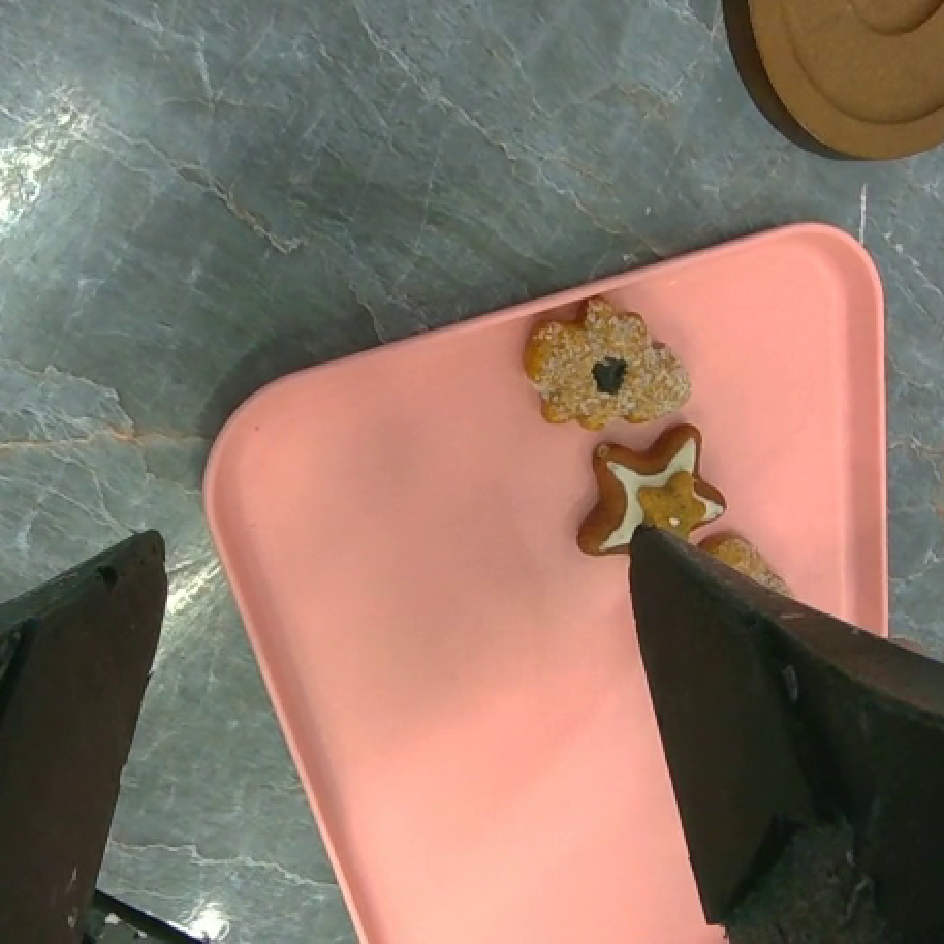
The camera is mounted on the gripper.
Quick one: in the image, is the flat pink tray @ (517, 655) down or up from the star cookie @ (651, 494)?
down

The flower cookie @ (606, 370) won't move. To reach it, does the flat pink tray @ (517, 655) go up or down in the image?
up

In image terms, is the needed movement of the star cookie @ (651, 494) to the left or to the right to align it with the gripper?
left

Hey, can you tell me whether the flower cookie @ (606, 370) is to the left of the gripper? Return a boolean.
false

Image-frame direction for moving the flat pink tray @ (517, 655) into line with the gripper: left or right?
left

